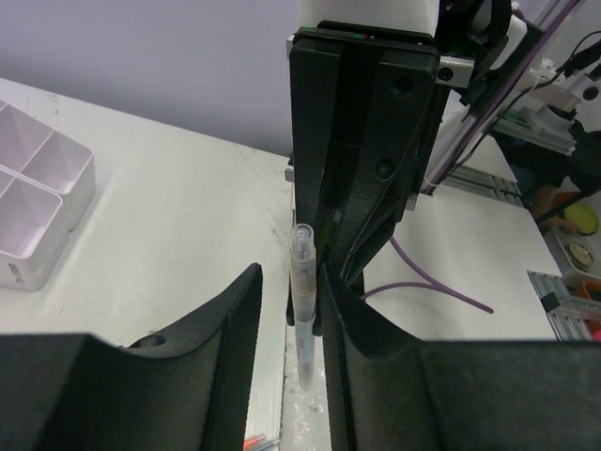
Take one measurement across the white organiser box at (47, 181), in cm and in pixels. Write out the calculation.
Real span ~ 19.9 cm
Edge pixels: (47, 127), (47, 279)
Span in pixels = 279 - 127 = 152 px
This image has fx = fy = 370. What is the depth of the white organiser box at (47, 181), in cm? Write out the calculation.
Distance from the camera = focal length * real span / span in pixels = 370 * 19.9 / 152 = 48.4 cm
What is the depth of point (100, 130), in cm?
63.0
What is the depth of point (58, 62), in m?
0.651
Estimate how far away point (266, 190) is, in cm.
66.6
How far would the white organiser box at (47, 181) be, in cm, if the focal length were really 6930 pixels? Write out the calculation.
Distance from the camera = focal length * real span / span in pixels = 6930 * 19.9 / 152 = 907.3 cm
